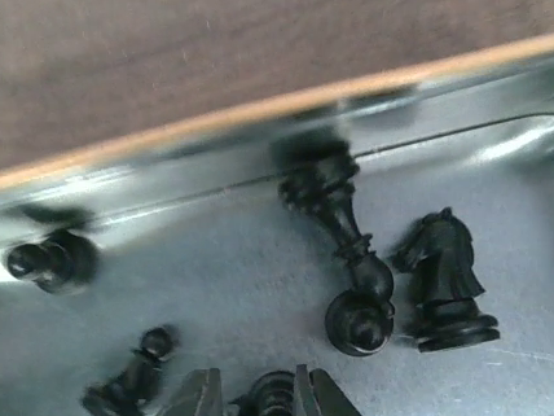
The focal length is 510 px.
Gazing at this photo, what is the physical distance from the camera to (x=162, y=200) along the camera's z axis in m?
0.13

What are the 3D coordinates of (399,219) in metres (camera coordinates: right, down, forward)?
(0.029, 0.003, 0.124)

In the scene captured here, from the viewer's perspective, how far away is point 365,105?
0.08 m

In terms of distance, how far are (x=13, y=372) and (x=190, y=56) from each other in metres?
0.10

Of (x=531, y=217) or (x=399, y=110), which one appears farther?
(x=531, y=217)

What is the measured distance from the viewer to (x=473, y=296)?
0.365 ft

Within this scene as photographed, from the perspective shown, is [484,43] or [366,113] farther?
[484,43]

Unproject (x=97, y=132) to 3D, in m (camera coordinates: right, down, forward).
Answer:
(-0.049, -0.021, 0.137)

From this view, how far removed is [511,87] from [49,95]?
0.381 ft

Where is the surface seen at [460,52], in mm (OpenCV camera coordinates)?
(48, -40, 134)

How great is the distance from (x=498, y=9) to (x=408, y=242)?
67 millimetres

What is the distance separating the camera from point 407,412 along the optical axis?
11.9 cm

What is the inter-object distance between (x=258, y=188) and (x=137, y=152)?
51 mm

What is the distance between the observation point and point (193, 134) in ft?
0.26

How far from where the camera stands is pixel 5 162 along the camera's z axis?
0.14 metres

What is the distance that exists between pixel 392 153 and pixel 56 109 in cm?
9.2

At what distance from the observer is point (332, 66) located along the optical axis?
13.6 cm

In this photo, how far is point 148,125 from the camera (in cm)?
13.6

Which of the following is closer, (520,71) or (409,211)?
(520,71)

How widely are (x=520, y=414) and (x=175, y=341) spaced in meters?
0.08

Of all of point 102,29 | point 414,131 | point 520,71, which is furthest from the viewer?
point 102,29

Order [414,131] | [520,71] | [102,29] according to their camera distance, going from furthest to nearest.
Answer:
1. [102,29]
2. [414,131]
3. [520,71]

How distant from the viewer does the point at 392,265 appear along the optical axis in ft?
0.40
